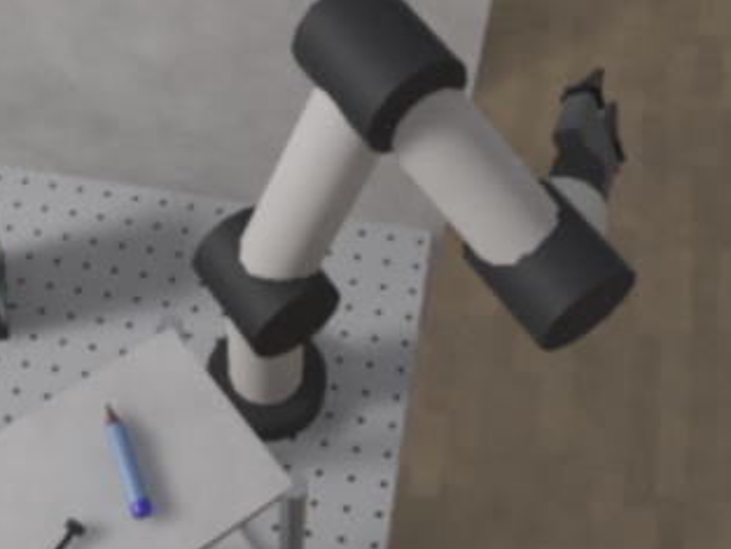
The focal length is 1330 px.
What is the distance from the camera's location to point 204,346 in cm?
126.8

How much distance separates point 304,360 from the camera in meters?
1.228

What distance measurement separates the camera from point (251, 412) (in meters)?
1.197

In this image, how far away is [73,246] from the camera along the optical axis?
1.318 metres

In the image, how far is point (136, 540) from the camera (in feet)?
2.929

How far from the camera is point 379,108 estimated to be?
0.886 meters

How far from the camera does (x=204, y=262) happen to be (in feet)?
3.493

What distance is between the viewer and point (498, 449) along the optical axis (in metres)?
2.073
